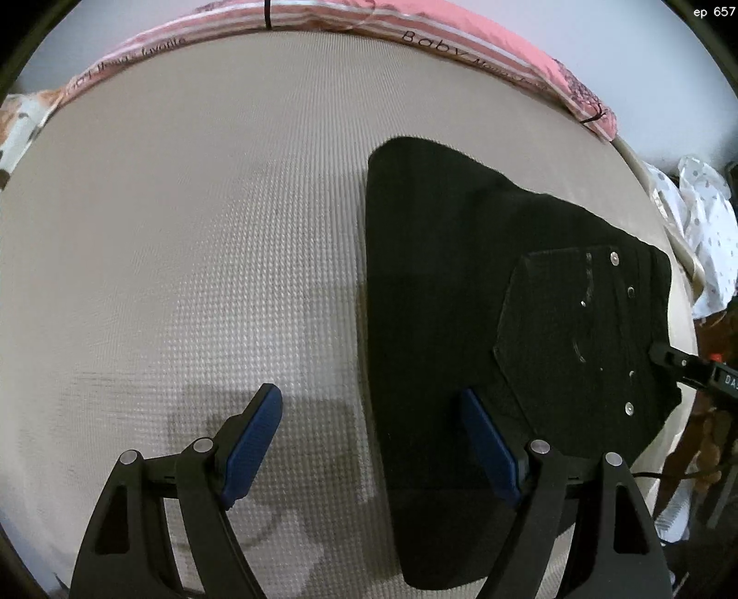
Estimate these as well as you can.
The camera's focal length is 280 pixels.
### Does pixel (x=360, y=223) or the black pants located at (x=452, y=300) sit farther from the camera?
Pixel (x=360, y=223).

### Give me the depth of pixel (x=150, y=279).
Roughly 12.8 centimeters.

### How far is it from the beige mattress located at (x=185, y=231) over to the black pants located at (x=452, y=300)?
Roughly 15.6 centimeters.

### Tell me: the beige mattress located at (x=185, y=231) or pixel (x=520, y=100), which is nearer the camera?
The beige mattress located at (x=185, y=231).

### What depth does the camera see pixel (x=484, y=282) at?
Roughly 13.5 centimeters.

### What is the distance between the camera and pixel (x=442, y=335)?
Roughly 12.7 centimeters.

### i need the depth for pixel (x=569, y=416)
Roughly 12.5 centimeters.

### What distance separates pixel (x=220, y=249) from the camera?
Roughly 14.1 centimeters.

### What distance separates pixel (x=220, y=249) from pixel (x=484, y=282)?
Roughly 14.3 centimeters.

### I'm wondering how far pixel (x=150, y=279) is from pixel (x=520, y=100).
Roughly 48.8 centimeters.

